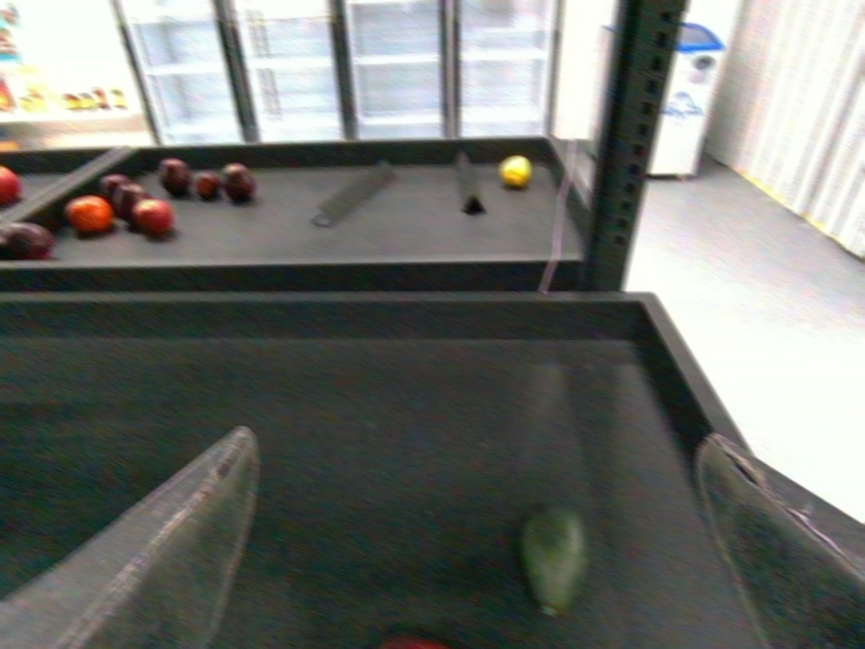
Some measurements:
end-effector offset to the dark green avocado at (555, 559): right 9.7 centimetres, down 33.5 centimetres, forward 22.9 centimetres
